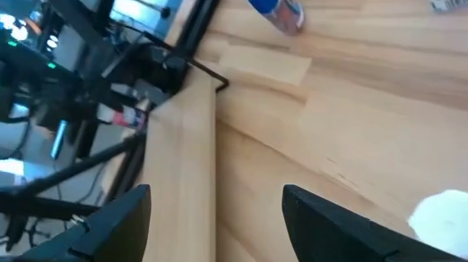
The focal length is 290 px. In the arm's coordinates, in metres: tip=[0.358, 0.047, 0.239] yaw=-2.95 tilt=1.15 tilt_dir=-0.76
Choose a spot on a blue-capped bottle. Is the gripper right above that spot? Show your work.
Blue-capped bottle: pixel (273, 2)
Where the gripper would land: (438, 250)
Gap right in the image ≈ -0.061 m
Gap up in the image ≈ 0.315 m
Image right, in the arm's axes = (cos(yaw), sin(yaw)) = (cos(-2.95), sin(-2.95)) = (-0.982, -0.190)
Image up, in the arm's axes = (-sin(yaw), cos(yaw)) = (0.190, -0.982)
Move = gap right × image right + gap up × image up = -0.061 × (-0.982, -0.190) + 0.315 × (0.190, -0.982) = (0.120, -0.298) m
New position = tip + move = (0.358, 0.047) + (0.120, -0.298) = (0.478, -0.251) m
Length of the move = √(0.120² + (-0.298)²) = 0.321 m
Lined up (within 0.02 m)? 0.321 ≥ 0.02, so no
